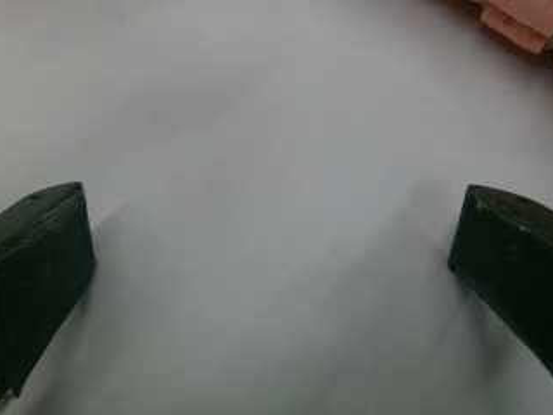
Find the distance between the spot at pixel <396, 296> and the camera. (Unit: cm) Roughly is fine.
I'd say 10 centimeters.
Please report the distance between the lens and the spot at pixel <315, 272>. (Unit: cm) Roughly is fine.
10 centimeters or so.
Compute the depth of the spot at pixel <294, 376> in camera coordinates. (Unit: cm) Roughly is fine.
The depth is 9 centimeters.
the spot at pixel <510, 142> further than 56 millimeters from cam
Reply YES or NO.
YES
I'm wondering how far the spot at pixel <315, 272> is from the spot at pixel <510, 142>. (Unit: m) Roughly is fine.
Close to 0.08 meters.
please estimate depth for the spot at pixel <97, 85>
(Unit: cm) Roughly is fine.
That's 11 centimeters.
